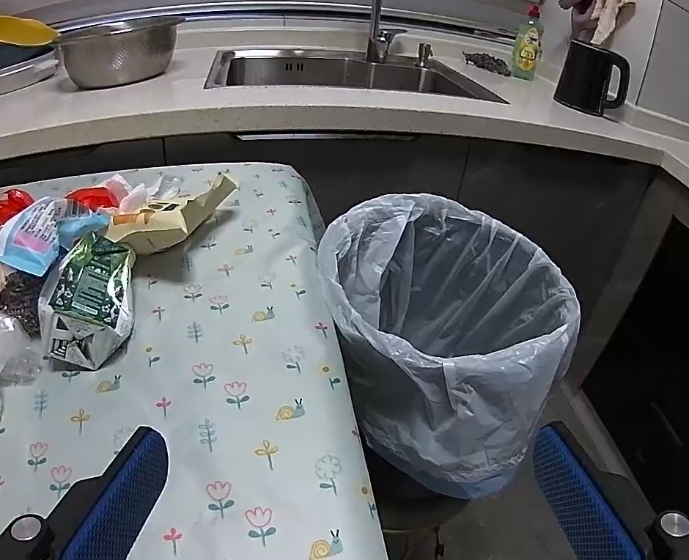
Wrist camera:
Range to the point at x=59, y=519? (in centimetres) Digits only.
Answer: 6.7
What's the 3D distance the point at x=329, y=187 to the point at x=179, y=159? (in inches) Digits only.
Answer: 9.8
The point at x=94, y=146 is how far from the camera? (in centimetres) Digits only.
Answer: 60.1
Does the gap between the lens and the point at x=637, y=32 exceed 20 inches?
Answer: Yes
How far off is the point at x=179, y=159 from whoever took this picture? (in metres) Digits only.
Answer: 0.655
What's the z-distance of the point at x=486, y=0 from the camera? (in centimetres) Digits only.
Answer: 113.3
